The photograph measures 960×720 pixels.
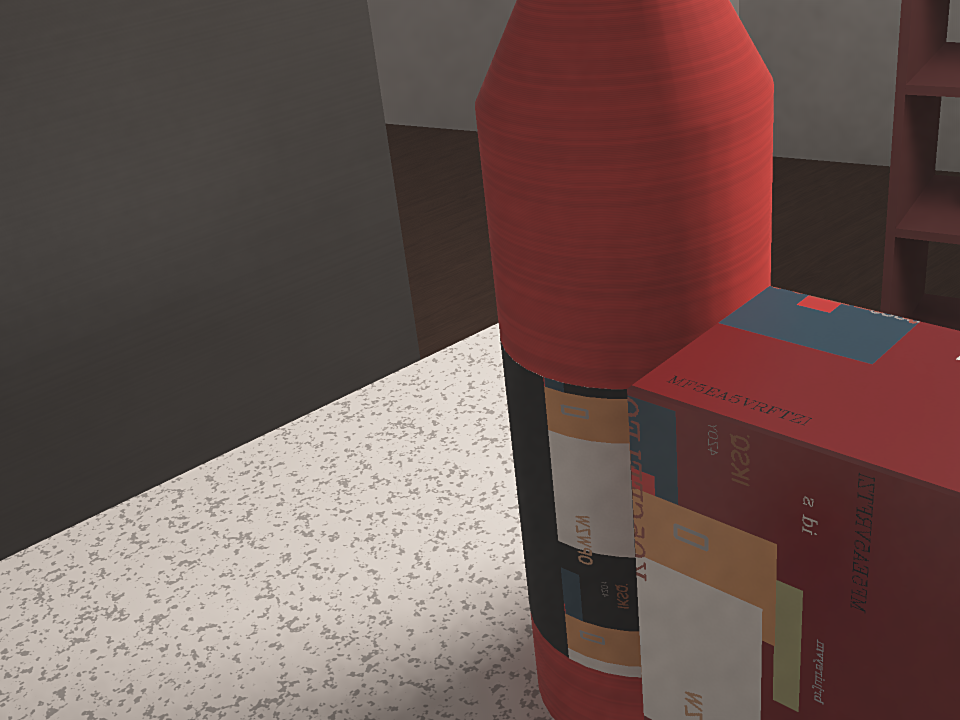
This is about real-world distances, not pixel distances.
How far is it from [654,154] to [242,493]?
357 mm

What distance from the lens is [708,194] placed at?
0.31 m

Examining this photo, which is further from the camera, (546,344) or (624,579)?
(624,579)

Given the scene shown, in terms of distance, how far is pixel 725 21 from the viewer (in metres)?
0.31

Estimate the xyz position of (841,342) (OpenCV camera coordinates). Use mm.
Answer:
(86, -4, 269)

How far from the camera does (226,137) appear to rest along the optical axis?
753mm

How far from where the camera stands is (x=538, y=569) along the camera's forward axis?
398 millimetres

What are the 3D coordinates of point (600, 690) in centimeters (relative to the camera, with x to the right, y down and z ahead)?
(4.3, 11.7, 40.1)

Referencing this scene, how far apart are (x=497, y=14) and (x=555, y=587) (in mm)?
3867

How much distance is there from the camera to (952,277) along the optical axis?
281.5 cm

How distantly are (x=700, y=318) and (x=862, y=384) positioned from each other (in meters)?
0.08

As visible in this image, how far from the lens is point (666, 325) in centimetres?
32.7

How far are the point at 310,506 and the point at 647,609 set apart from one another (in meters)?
0.31

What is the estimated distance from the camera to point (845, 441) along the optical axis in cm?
23.2

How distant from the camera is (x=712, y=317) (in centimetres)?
33.0

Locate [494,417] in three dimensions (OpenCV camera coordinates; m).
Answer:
(0.008, 0.032, 0.630)

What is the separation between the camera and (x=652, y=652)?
29.7 centimetres

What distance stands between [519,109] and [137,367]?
1.690 feet

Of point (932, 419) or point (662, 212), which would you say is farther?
point (662, 212)

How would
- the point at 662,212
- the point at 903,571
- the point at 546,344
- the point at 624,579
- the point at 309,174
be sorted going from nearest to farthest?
the point at 903,571
the point at 662,212
the point at 546,344
the point at 624,579
the point at 309,174

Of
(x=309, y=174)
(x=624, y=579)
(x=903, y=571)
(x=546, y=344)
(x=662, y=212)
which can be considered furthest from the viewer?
(x=309, y=174)

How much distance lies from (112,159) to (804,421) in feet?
1.87
